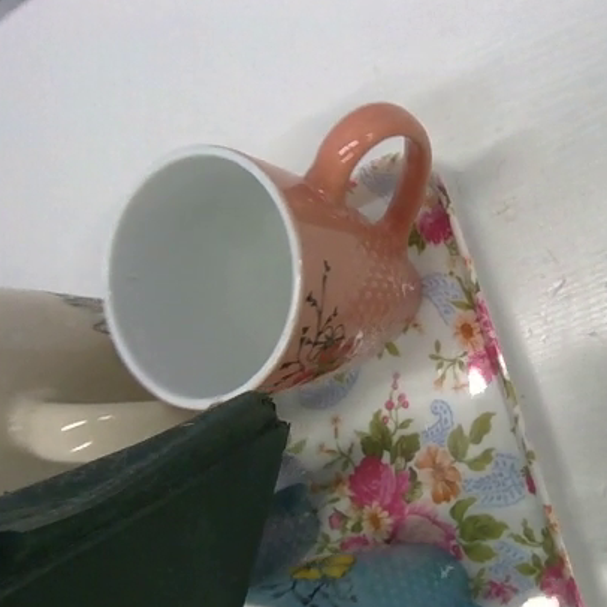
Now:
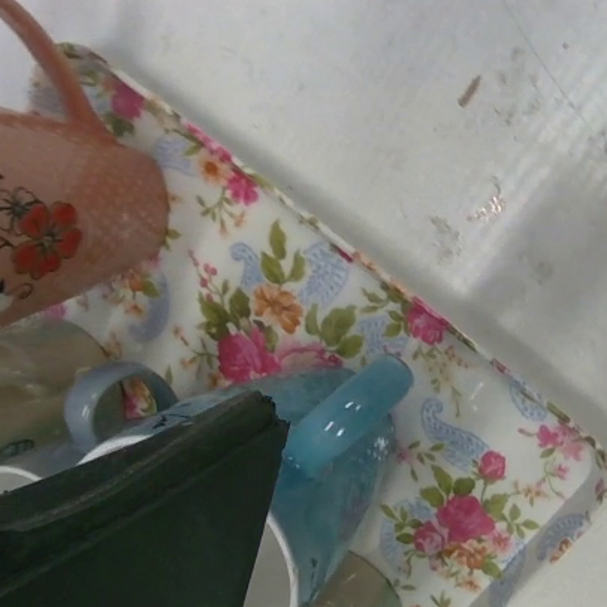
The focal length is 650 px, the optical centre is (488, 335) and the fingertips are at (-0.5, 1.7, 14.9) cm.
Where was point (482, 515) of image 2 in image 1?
out of view
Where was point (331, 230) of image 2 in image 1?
[533, 455]
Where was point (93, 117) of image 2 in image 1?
[406, 232]
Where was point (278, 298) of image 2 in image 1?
[446, 468]
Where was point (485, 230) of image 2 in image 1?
out of view
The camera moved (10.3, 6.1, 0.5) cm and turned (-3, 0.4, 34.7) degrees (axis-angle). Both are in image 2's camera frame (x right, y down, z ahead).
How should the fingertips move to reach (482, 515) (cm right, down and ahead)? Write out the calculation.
In image 1: out of view, so can't triangulate
Estimated depth ≈ 28.3 cm
Right of the camera = (x - centre x) · depth / focal length = (482 - 488) · 28.3 / 650 = -0.3 cm
Down from the camera = (y - centre y) · depth / focal length = (515 - 335) · 28.3 / 650 = 7.8 cm
Offset = (right, down, depth) - fingertips = (-0.3, 7.8, 28.3) - (-0.5, 1.7, 14.9) = (0.2, 6.1, 13.4) cm
Would the fingertips close on that exact spot? no
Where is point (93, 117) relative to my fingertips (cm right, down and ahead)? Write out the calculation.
In image 1: (406, 232)
Lens distortion: small
With the camera's turn undone = (406, 232) rotated by (3, -0.4, -34.7) degrees = (347, 266)
Disparity in x = 347 - 93 = 254 px
Pixels from centre = 347 - 488 = -141 px
Depth = (focal length · move right - pixels from centre · move ahead) / disparity = (650 · 10.3 - (-141) · 0.5) / 254 = (6695 - (-70.5)) / 254 = 6765.5 / 254 = 26.6 cm
Right of the camera ≈ -16.4 cm
Down from the camera ≈ -9.1 cm
Offset = (right, down, depth) - fingertips = (-16.4, -9.1, 26.6) - (-0.5, 1.7, 14.9) = (-15.9, -10.8, 11.7) cm
Would the fingertips close on that exact spot? no
